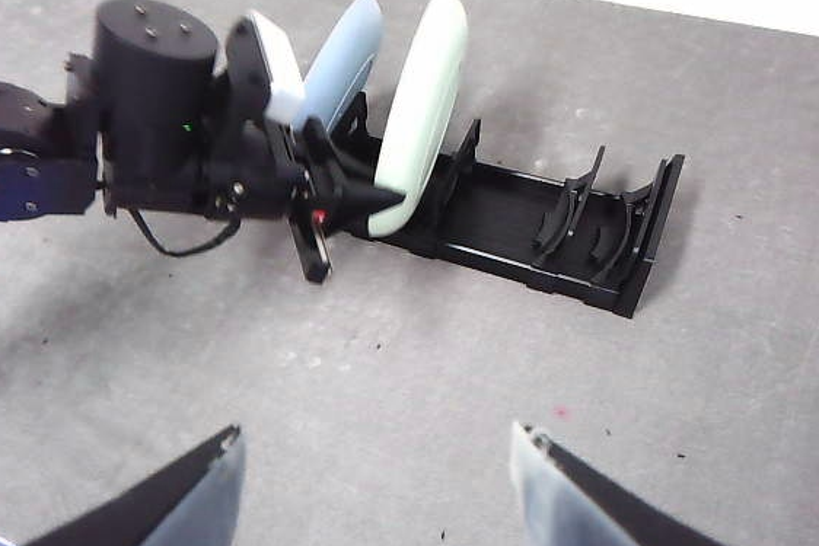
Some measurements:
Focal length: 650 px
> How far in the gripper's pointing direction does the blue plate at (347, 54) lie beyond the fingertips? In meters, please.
0.411
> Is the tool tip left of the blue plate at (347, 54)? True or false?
False.
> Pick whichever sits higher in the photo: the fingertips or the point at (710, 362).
The point at (710, 362).
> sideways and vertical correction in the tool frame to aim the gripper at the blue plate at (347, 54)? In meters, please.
0.031 to the left; 0.076 up
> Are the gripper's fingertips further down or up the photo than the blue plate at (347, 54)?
Down.
